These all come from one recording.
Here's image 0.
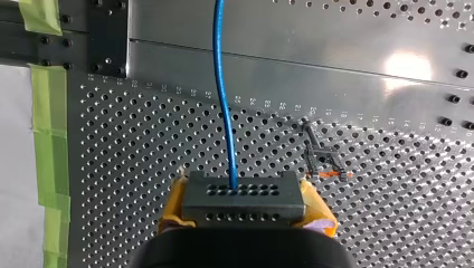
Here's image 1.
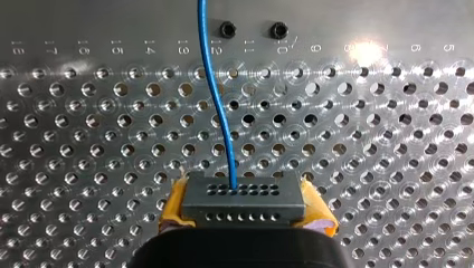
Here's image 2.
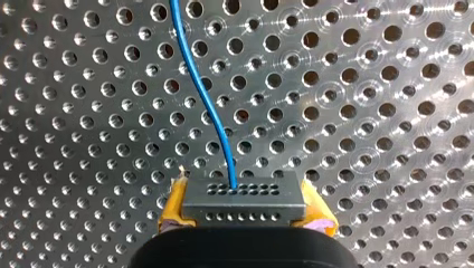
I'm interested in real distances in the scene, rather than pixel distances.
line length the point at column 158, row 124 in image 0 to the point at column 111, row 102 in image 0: 7 cm.
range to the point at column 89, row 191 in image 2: 24 cm.
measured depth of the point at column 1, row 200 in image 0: 53 cm.
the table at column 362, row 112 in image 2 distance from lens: 19 cm.
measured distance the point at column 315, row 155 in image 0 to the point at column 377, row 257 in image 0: 25 cm.
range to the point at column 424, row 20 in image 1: 20 cm.
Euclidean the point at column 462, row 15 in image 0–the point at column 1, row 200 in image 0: 69 cm.
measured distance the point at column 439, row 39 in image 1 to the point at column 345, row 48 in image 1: 6 cm.
